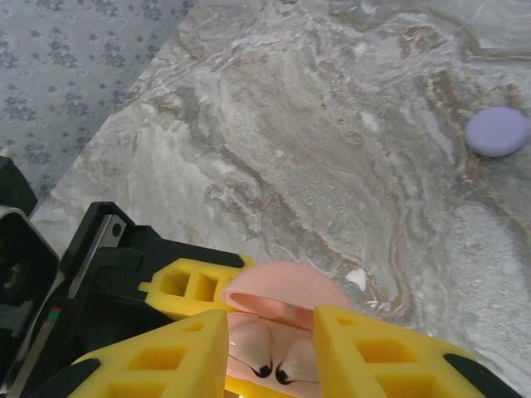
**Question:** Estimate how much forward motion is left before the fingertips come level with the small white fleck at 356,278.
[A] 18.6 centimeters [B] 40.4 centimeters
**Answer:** A

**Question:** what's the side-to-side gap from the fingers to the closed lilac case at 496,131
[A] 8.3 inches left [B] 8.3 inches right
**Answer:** B

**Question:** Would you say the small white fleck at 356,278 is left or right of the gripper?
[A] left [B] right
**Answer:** B

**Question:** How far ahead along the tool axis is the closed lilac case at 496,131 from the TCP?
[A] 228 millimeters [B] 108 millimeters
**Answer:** A

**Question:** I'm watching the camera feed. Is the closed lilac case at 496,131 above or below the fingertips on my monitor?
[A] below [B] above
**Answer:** B

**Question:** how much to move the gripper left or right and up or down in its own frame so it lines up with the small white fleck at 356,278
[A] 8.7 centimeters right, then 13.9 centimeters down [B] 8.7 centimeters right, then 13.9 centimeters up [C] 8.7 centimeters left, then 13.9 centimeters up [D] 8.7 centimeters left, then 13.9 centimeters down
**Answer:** A

